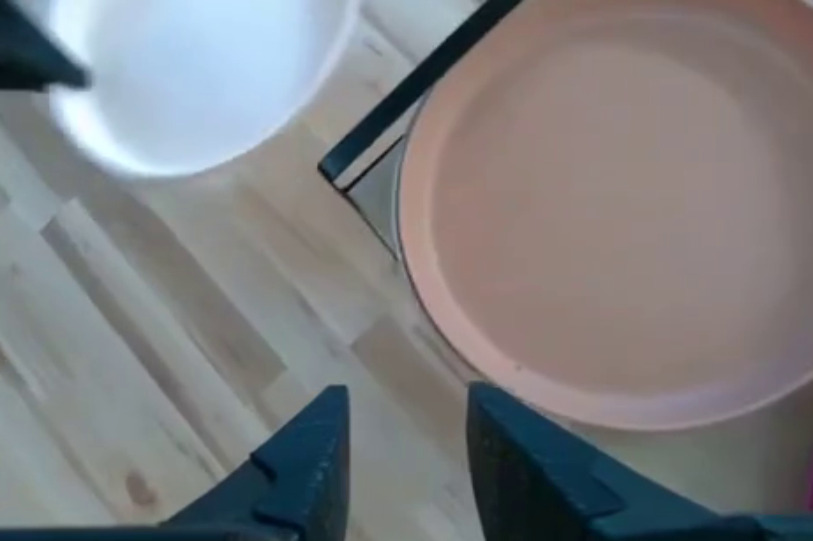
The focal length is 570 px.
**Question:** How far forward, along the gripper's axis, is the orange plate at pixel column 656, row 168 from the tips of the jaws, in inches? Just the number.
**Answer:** 6.3

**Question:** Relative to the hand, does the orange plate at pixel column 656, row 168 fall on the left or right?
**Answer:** right

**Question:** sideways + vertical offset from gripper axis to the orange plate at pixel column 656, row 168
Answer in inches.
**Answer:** 4.8 to the right; 1.1 up

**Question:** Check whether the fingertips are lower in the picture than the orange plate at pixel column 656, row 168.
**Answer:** yes

